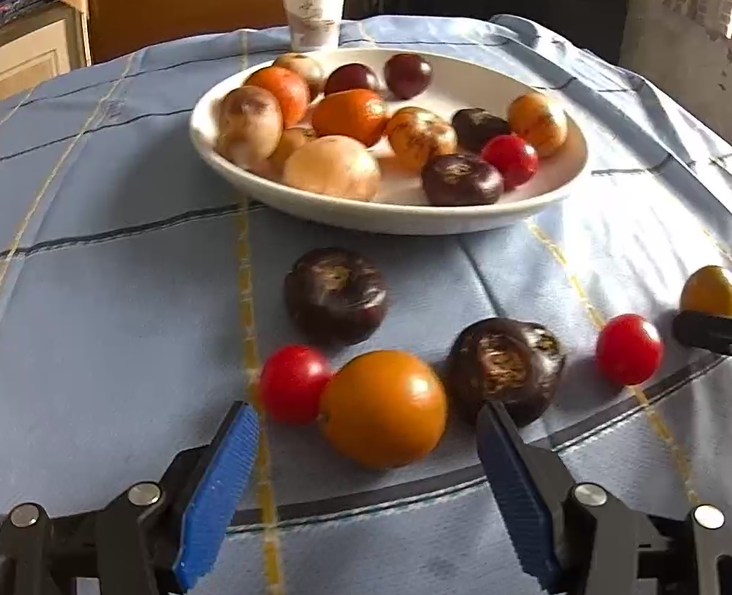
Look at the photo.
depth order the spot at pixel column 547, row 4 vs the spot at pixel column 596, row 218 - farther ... The spot at pixel column 547, row 4.
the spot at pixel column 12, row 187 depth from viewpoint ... 10.0 inches.
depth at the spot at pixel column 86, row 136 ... 12.0 inches.
